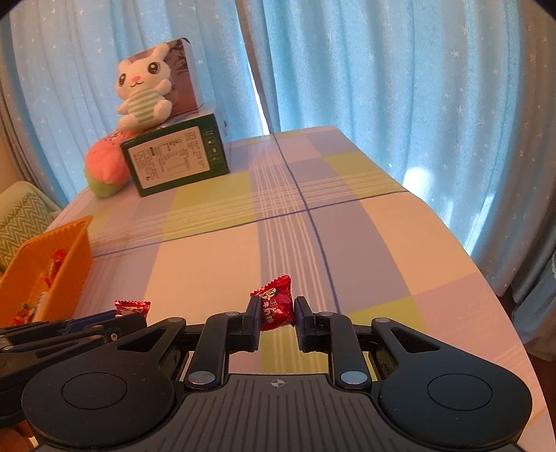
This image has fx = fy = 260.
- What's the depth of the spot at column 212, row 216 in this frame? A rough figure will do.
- 391 millimeters
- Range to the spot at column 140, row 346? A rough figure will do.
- 73 millimeters
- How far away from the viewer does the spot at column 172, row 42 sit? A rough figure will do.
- 413 millimeters
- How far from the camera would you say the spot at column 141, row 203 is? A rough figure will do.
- 479 millimeters
